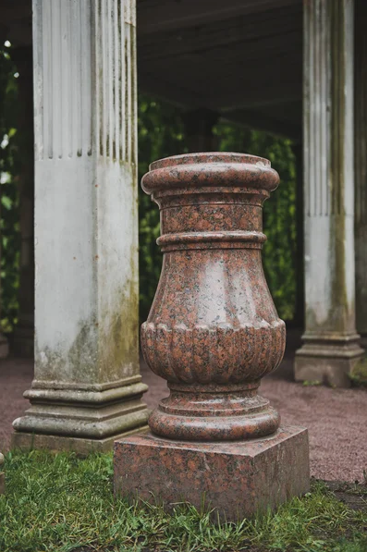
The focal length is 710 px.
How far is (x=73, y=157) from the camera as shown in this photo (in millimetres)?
3888

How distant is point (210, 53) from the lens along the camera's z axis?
384 inches

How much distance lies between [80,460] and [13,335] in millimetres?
6262

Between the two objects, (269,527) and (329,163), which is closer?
(269,527)

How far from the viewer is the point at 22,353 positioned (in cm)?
916

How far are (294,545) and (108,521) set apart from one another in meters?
0.69

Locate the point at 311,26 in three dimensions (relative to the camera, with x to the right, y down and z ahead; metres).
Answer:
(1.23, -2.39, 6.81)

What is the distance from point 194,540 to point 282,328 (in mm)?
923

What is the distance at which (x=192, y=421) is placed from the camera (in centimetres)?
281

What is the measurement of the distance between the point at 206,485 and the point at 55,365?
4.94ft

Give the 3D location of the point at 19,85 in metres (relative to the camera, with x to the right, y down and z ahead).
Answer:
(-2.09, -2.43, 9.11)

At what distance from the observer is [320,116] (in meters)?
6.80

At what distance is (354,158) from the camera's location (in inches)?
292

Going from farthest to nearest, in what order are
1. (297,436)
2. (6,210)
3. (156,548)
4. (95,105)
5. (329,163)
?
(6,210) → (329,163) → (95,105) → (297,436) → (156,548)

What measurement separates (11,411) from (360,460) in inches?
107

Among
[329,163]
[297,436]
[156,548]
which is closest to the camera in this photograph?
[156,548]

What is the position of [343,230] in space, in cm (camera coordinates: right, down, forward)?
(152, -43, 675)

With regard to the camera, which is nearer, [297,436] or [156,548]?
[156,548]

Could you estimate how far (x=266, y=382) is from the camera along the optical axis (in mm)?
7051

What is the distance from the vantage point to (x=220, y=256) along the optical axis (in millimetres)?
2863

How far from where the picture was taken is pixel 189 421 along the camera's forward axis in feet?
9.21

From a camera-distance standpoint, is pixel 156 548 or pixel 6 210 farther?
pixel 6 210

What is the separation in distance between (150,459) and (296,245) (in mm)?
12035
